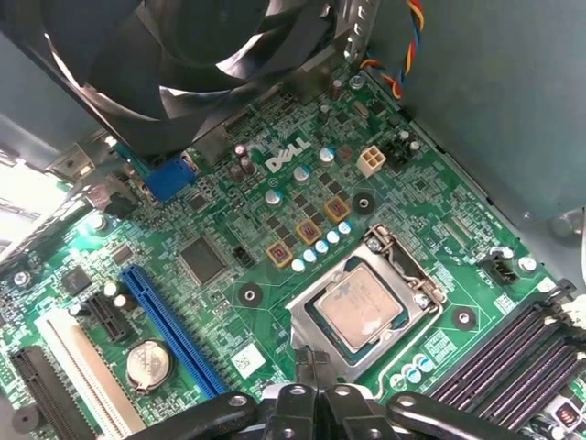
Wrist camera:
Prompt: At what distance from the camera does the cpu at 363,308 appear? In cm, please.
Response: About 16.7 cm.

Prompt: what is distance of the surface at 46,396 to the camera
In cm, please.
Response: Around 15.6 cm.

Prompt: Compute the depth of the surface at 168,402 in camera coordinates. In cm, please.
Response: That's 16.4 cm.

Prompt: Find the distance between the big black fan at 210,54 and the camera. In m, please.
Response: Roughly 0.105 m.

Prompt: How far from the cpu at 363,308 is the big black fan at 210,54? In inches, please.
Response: Straight line: 4.8 in.

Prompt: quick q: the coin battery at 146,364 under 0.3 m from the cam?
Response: Yes

